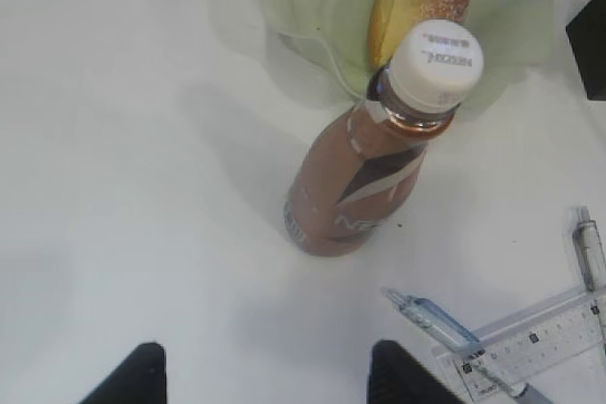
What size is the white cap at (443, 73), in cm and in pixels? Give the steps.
True size ≈ 3.0 cm
Endpoints: (403, 41), (468, 92)
Size in the image = √((468 − 403)² + (92 − 41)²) = 83 px
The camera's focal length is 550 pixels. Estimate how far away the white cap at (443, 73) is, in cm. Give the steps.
Distance from the camera = focal length × true size ÷ size in the image = 550 × 3.0 ÷ 83 = 19.9 cm
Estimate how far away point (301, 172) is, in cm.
29.8
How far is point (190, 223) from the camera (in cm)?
34.1
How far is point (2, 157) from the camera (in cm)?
33.7
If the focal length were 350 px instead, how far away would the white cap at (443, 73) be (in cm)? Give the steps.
Distance from the camera = focal length × true size ÷ size in the image = 350 × 3.0 ÷ 83 = 12.7 cm
